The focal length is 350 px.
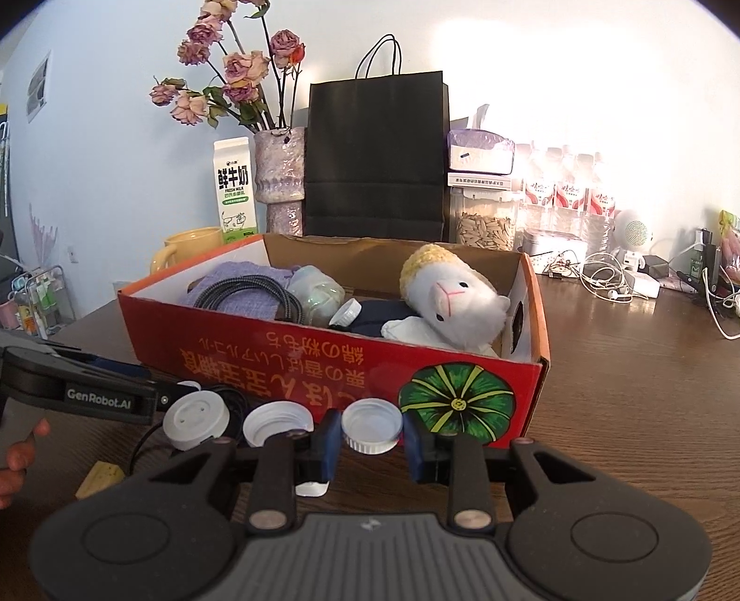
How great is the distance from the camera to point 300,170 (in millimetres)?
620

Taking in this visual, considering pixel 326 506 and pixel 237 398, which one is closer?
pixel 326 506

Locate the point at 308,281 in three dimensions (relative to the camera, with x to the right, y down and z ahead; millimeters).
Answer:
(-52, -16, 292)

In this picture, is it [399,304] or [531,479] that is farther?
[399,304]

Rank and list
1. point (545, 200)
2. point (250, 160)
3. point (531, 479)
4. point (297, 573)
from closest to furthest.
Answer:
point (297, 573) → point (531, 479) → point (545, 200) → point (250, 160)

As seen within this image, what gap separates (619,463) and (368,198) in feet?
1.756

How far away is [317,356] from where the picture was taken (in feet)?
0.592

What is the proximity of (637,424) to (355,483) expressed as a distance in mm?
205

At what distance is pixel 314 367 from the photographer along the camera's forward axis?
0.185 m

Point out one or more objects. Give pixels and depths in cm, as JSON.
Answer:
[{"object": "white cap", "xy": [371, 426], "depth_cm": 14.0}]

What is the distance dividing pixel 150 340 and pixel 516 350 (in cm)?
27.9

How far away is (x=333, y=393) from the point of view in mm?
188

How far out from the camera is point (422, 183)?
1.794 ft

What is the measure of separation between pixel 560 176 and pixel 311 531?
0.668 metres

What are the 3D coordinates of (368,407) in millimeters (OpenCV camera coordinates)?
(-1, 50, 158)

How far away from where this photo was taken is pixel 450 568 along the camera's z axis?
0.040 metres

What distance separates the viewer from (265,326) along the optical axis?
0.607ft

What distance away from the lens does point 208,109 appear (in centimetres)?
54.9
